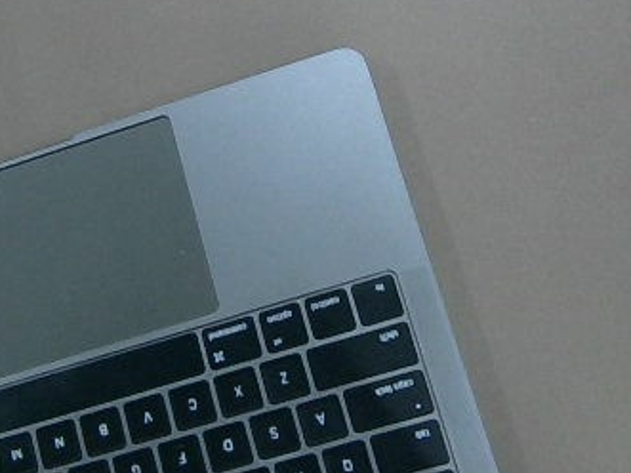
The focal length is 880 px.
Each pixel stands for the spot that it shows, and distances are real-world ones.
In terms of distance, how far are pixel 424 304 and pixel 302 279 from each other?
1.89 inches

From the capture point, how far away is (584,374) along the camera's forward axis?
1.122 feet

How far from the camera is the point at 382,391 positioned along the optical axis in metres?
0.34

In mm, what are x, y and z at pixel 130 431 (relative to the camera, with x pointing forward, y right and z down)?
(351, -73, 77)

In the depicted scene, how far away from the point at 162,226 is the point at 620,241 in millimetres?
179

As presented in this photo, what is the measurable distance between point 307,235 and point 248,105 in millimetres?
59

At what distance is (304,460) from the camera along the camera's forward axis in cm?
34.2

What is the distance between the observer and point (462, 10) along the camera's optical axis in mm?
360

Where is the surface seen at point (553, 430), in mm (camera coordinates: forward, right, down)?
(342, 89, 72)

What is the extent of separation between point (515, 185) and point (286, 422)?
0.13m

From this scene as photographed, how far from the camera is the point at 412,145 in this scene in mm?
357

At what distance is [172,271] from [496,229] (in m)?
0.13

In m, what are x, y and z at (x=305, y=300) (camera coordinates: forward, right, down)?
(0.348, -0.004, 0.025)

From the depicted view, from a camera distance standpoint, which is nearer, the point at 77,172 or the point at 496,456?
the point at 496,456

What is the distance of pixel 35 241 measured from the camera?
0.36 m

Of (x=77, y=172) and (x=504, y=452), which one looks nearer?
(x=504, y=452)

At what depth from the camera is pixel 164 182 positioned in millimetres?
360

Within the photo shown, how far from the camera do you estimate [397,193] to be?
348 millimetres

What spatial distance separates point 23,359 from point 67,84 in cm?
11.9

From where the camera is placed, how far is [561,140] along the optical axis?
350 millimetres
